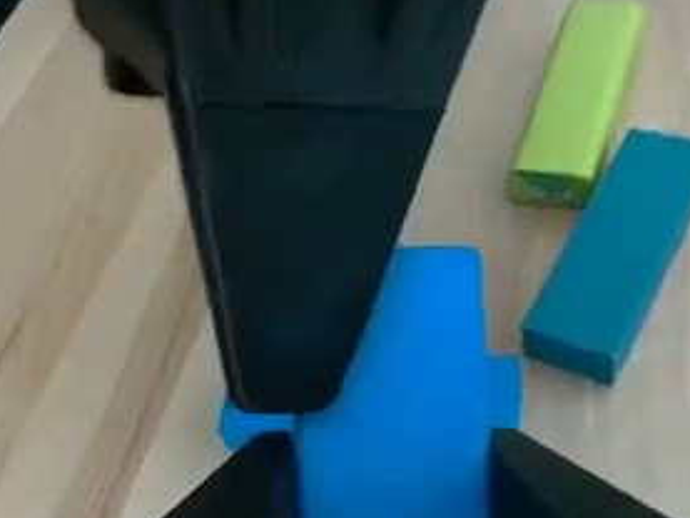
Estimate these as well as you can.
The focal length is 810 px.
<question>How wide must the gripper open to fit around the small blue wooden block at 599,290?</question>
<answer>Around 2.5 cm.</answer>
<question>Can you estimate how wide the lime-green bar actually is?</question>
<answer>Around 2.4 cm.</answer>
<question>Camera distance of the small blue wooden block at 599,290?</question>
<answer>Around 20.1 cm.</answer>
